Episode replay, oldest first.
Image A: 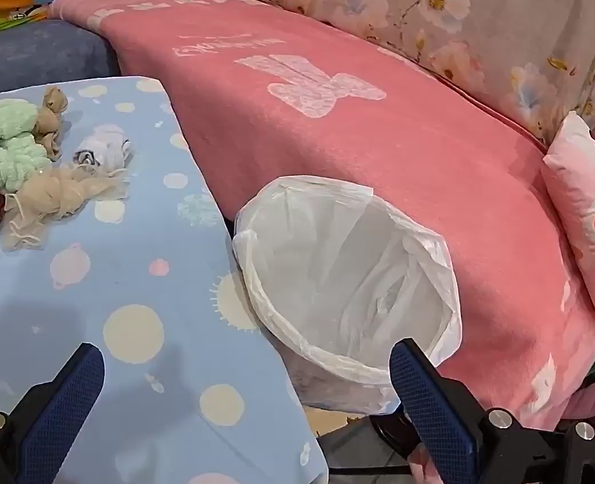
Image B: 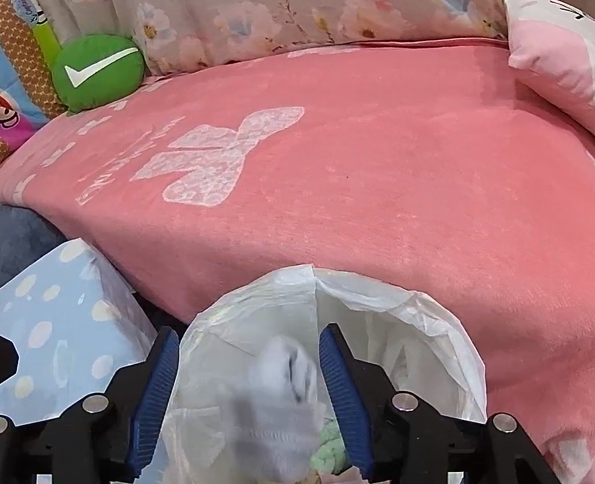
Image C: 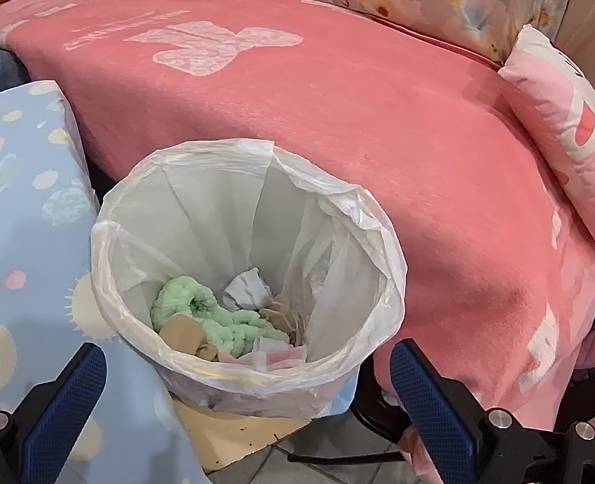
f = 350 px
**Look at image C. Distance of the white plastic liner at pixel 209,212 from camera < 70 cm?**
yes

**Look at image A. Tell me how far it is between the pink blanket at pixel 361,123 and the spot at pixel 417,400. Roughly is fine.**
Approximately 51 cm.

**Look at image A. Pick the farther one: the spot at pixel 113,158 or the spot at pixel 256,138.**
That would be the spot at pixel 256,138.

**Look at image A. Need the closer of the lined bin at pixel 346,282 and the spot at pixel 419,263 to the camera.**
The closer one is the spot at pixel 419,263.

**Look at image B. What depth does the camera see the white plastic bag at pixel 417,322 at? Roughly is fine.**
About 27 cm from the camera.

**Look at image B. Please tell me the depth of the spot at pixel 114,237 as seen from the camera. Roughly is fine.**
Its depth is about 50 cm.

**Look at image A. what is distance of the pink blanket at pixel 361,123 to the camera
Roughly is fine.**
54 cm or so.

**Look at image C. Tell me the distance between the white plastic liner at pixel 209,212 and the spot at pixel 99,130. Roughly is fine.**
It comes to 29 cm.

